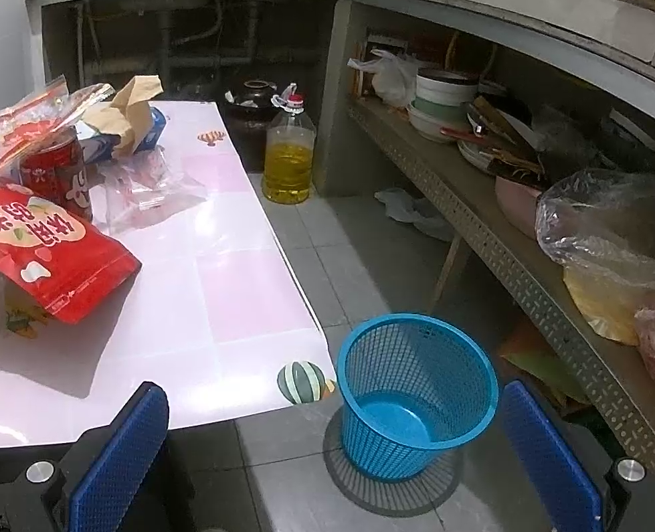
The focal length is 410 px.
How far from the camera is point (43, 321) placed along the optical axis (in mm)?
249

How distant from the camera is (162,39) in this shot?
1349mm

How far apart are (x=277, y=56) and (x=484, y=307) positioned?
125.5 centimetres

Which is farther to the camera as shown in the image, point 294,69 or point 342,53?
point 294,69

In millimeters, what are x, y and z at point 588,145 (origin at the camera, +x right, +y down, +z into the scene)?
(557, -260, 723)

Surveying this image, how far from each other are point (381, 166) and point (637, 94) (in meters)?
1.080

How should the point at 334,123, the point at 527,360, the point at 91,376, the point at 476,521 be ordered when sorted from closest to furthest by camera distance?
the point at 91,376 → the point at 476,521 → the point at 527,360 → the point at 334,123

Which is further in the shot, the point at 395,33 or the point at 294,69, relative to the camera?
the point at 294,69

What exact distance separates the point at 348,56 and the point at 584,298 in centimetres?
93.9

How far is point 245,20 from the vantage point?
1378 mm

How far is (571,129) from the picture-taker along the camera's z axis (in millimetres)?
751

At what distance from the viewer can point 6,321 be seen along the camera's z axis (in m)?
0.240

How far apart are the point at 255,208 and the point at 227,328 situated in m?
0.165

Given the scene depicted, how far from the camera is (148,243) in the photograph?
1.114 feet

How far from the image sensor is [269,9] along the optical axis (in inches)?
53.99

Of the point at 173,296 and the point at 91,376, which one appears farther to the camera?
the point at 173,296

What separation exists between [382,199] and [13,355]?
1281 mm

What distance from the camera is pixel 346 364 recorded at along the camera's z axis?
2.055ft

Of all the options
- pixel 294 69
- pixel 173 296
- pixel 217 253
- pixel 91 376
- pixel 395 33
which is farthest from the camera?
pixel 294 69

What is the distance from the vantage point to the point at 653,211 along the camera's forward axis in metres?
0.414

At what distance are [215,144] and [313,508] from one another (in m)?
0.592

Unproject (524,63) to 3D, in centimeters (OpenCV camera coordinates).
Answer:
(60.3, -62.7, 104.9)

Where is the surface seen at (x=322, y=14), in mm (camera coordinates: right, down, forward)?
(-22, -1036, 1466)
